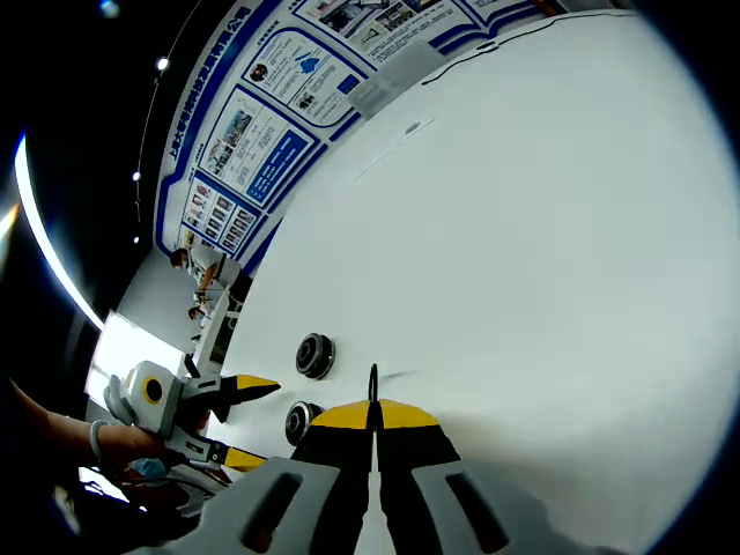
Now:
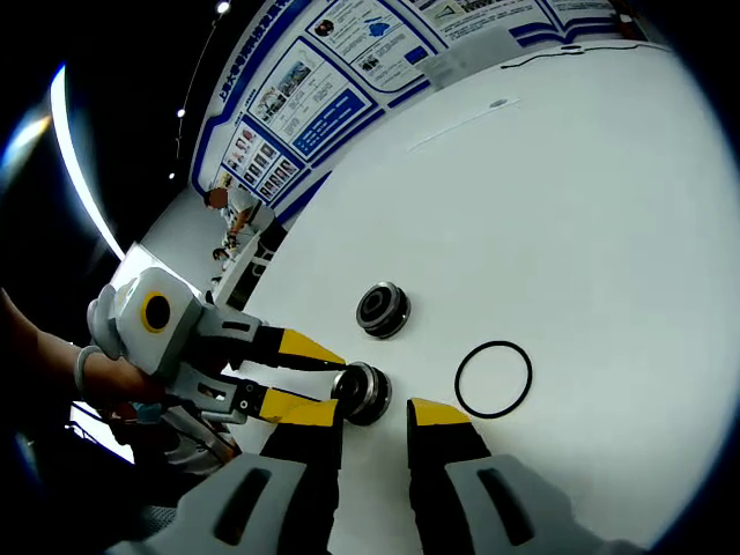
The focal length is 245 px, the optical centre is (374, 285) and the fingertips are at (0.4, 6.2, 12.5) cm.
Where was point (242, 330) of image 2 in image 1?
[211, 385]
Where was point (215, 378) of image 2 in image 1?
[196, 438]
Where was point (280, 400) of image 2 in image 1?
[237, 454]
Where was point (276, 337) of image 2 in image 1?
[234, 382]
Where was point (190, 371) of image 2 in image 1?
[180, 432]
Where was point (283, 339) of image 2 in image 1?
[238, 382]
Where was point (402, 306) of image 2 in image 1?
[327, 350]
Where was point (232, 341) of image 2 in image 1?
[207, 394]
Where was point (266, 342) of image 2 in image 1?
[228, 388]
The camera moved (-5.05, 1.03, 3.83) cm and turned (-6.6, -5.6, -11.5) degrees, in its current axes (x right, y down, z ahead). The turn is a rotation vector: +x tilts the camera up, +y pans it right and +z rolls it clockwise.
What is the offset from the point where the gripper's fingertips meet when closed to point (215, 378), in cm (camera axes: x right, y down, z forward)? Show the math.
Same point in image 1: (196, 438)
Lens distortion: too large to triangulate
Depth ~ 13.5 cm
Right of the camera ~ -11.0 cm
Down from the camera ~ 6.5 cm
From the fingertips = (right, down, depth) - fingertips = (-11.0, 6.5, 13.5) - (0.4, 6.2, 12.5) = (-11.4, 0.3, 1.0) cm
Between the fingers? no
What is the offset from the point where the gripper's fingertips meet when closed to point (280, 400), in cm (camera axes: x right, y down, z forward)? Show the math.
Same point in image 1: (237, 454)
Lens distortion: too large to triangulate
Depth ~ 13.2 cm
Right of the camera ~ -5.8 cm
Down from the camera ~ 7.1 cm
From the fingertips = (right, down, depth) - fingertips = (-5.8, 7.1, 13.2) - (0.4, 6.2, 12.5) = (-6.2, 0.9, 0.7) cm
Between the fingers? no
